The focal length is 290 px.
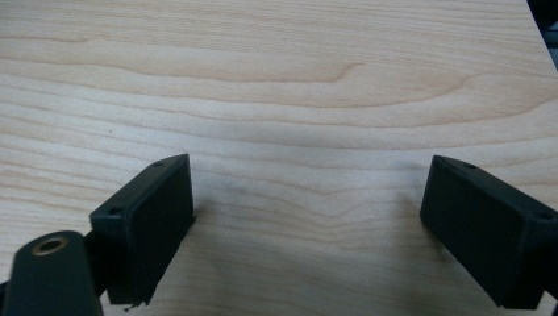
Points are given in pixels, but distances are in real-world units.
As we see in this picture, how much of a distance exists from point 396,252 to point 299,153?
0.05m

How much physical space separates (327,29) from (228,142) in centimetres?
8.1

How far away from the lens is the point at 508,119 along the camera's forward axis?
11.9 centimetres

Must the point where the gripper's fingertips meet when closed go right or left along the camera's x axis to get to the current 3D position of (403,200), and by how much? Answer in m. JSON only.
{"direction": "right", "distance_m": 0.036}

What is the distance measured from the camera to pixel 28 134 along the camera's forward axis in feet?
0.39

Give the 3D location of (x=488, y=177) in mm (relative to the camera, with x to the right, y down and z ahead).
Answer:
(55, 5, 74)

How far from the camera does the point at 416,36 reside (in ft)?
0.47

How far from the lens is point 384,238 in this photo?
97 millimetres

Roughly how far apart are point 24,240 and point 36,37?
10.8cm

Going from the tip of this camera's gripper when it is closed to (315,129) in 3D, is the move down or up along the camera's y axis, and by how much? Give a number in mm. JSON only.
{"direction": "up", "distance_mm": 18}

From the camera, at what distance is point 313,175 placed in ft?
0.35

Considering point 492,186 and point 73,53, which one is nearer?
point 492,186

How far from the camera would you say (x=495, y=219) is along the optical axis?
0.06 meters

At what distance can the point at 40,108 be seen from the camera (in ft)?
0.41

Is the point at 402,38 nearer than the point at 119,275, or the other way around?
the point at 119,275

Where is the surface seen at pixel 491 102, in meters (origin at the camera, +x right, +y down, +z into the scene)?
(0.093, -0.024, 0.124)

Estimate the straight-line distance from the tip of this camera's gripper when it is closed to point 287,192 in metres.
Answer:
0.01

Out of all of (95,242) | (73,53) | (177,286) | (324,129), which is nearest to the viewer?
(95,242)

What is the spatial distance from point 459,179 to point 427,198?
1.7cm

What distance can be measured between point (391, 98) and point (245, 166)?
0.07 metres

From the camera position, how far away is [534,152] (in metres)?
0.11

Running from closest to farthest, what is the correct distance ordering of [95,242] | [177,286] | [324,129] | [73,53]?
1. [95,242]
2. [177,286]
3. [324,129]
4. [73,53]

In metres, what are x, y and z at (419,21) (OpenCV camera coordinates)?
(0.073, -0.071, 0.148)

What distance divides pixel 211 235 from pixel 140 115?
0.204 ft

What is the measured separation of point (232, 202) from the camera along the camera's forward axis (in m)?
0.10

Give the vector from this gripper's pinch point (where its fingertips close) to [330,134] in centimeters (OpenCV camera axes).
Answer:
(1.2, -1.6, 0.4)

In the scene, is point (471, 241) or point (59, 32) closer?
point (471, 241)
